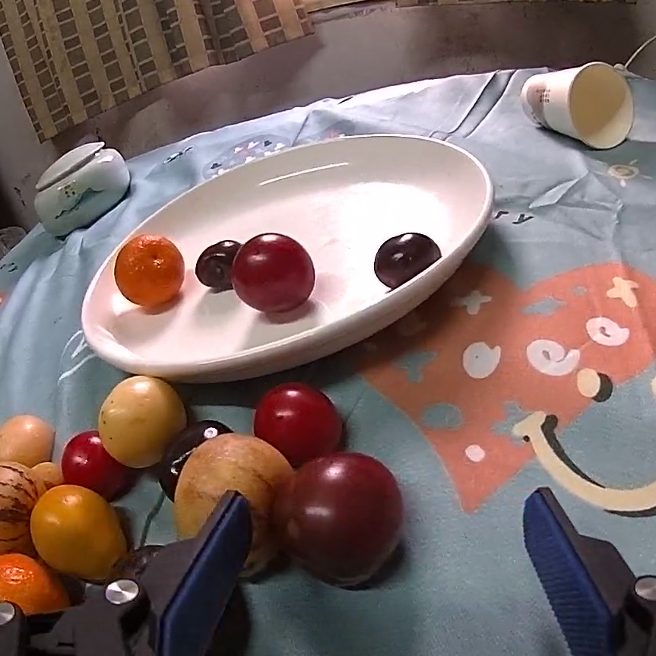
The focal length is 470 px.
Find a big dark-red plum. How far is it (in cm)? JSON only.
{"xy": [347, 516], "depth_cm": 12.0}
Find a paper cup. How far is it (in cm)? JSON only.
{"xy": [582, 104], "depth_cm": 29.3}
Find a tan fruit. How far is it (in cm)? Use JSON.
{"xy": [228, 464], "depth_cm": 12.3}
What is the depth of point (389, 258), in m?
0.209
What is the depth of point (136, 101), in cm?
96.0
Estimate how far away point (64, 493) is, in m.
0.145
